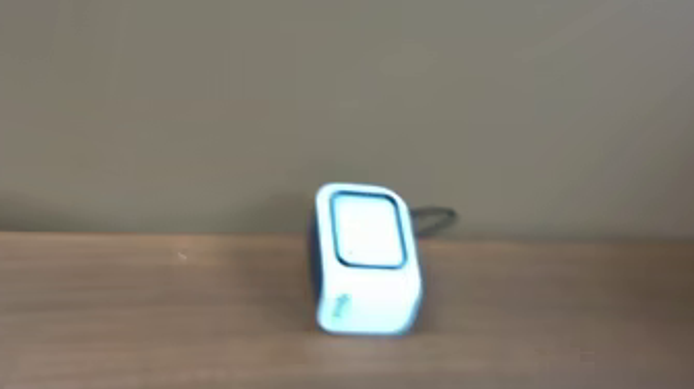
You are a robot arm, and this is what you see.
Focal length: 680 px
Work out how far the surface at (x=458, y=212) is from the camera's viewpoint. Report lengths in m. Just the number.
0.772

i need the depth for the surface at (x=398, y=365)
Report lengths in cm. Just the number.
60.7

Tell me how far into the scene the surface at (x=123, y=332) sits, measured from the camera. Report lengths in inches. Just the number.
21.9

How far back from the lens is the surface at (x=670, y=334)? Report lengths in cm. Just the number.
73.6

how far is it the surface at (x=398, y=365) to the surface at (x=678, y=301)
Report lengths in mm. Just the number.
365

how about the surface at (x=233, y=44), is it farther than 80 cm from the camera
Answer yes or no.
no

